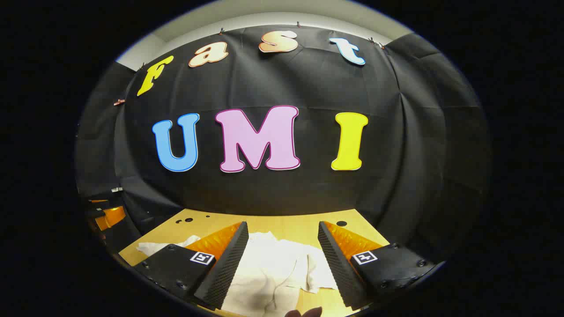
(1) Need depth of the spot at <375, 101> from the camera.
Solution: 57.8 cm.
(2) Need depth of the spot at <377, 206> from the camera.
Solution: 71.7 cm.
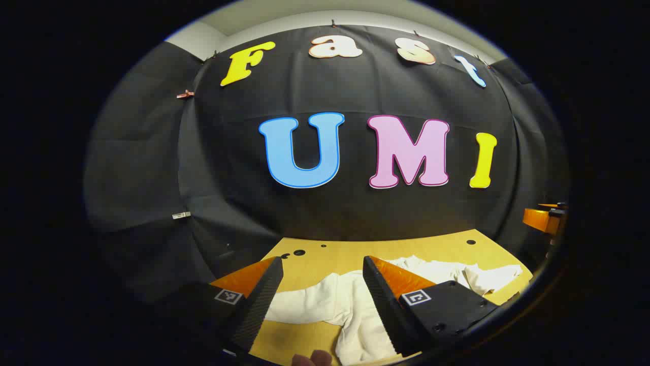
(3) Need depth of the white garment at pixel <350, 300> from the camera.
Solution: 36.2 cm.
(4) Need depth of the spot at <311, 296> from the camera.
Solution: 39.4 cm.
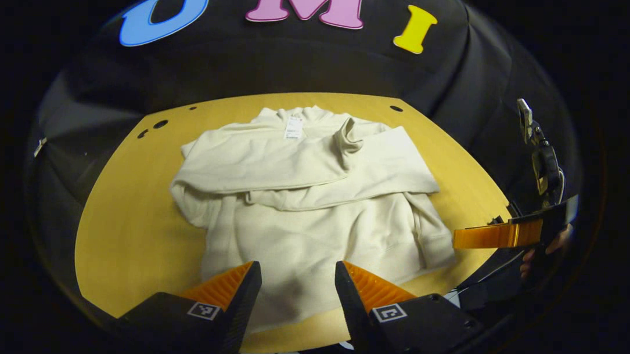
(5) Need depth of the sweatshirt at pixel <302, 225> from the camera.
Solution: 24.3 cm.
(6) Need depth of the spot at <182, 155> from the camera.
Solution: 33.7 cm.
